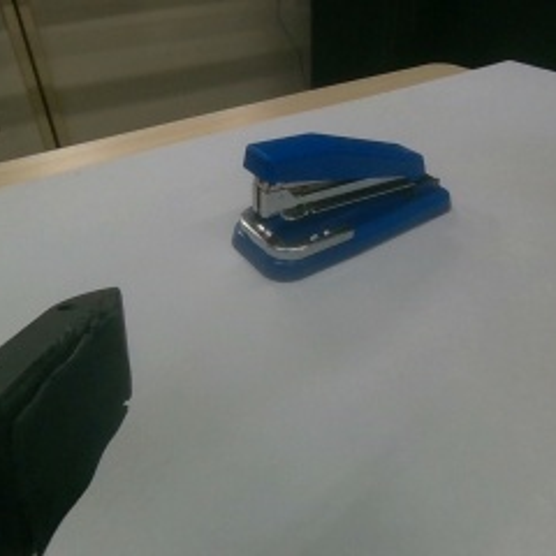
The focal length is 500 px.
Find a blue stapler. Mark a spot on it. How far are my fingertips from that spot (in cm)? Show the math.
Where the fingertips would meet: pixel (337, 311), depth ≈ 11.4 cm
Blue stapler: pixel (346, 191), depth ≈ 28.1 cm
Forward = object depth − fingertip depth = 28.1 − 11.4 = 16.7 cm
Right of the fingertips ≈ 1.9 cm
Down from the fingertips ≈ -5.6 cm
Distance = √(forward² + right² + down²) = √(16.7² + 1.9² + (-5.6)²) = 17.7 cm
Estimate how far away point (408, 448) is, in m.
0.18
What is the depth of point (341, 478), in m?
0.17
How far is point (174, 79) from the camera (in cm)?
149.1
